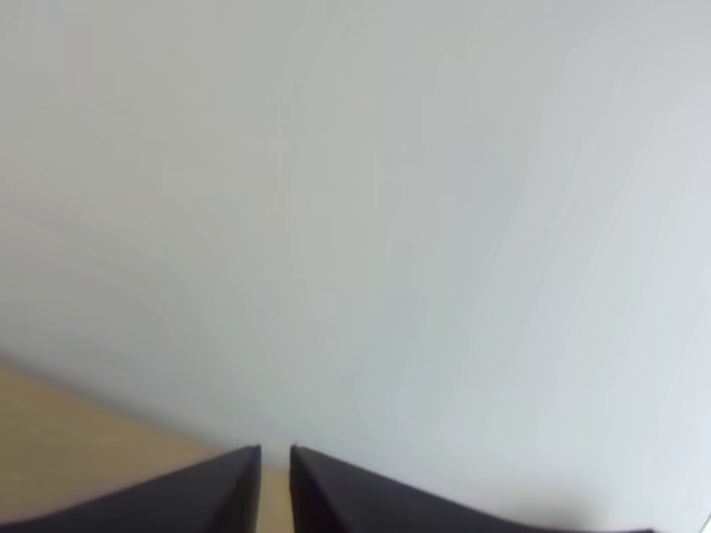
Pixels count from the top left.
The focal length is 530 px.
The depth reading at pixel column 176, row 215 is 23.6 in.
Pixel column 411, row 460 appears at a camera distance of 28.8 in.
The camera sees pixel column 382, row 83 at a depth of 24.6 in.
